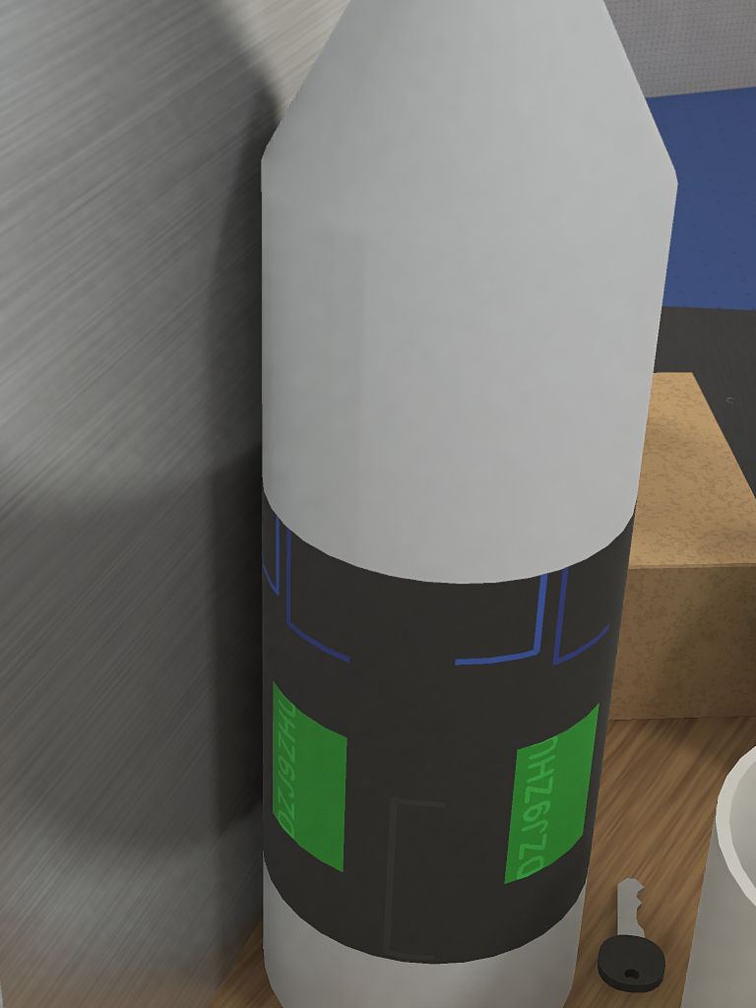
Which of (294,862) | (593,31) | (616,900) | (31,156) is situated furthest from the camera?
(616,900)

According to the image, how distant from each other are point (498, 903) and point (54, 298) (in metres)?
0.20

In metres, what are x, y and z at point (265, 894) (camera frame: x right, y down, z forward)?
(-0.030, 0.105, 0.473)

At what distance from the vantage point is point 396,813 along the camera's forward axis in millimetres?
414

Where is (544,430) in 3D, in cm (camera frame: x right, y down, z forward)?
(3.4, -1.5, 36.1)

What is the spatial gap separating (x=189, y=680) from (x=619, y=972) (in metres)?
0.16

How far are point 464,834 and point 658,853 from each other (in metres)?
0.14

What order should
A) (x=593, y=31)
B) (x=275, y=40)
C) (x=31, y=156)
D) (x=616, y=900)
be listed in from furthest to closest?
(x=616, y=900) → (x=275, y=40) → (x=593, y=31) → (x=31, y=156)

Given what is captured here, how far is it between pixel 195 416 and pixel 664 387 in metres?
0.31

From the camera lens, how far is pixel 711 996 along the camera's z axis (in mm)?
394

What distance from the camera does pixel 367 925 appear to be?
43.5cm

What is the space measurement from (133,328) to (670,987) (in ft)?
0.84

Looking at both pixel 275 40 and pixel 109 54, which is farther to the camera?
pixel 275 40

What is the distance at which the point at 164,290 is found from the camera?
0.35 metres

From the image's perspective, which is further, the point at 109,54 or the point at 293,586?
the point at 293,586

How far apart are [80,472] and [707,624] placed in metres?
0.29

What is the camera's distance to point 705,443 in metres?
0.62

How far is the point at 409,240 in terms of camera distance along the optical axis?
1.108 ft

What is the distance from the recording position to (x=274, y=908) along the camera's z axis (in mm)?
464

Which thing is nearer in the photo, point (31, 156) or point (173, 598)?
point (31, 156)

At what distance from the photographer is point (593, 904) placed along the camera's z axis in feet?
1.68

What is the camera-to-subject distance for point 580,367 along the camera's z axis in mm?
357

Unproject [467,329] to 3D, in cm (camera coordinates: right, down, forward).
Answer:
(1.7, -3.4, 34.5)
